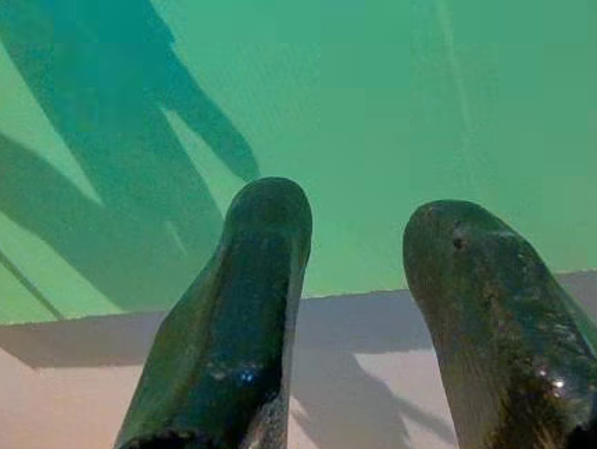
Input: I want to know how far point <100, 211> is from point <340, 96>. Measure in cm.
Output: 12.6
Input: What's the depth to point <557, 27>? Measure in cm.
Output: 15.8
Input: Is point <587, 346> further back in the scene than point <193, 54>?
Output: No.
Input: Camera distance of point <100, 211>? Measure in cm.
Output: 25.4
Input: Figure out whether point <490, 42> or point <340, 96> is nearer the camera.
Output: point <490, 42>
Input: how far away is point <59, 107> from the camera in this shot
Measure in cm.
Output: 21.3
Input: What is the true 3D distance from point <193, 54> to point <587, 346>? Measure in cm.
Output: 16.0
